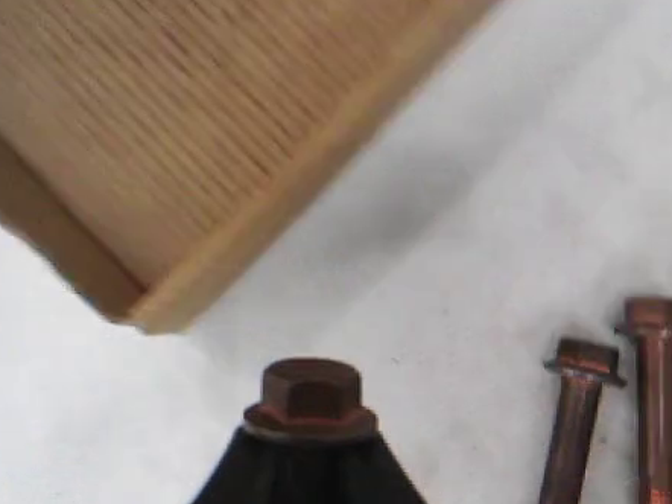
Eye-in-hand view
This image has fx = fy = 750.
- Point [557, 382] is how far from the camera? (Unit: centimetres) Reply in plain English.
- Point [557, 382] sits 21.2 cm from the camera.
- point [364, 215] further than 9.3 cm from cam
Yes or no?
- Yes
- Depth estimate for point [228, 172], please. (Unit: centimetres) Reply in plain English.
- In this image, the depth of point [228, 172] is roughly 22.3 cm.
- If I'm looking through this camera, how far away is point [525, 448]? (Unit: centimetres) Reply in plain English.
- Along the camera's viewing axis, point [525, 448] is 21.1 cm out.
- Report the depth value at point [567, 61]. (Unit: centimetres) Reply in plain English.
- The camera is separated from point [567, 61] by 22.1 cm.
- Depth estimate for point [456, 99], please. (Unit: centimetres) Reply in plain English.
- The camera's distance to point [456, 99] comes out to 22.2 cm.
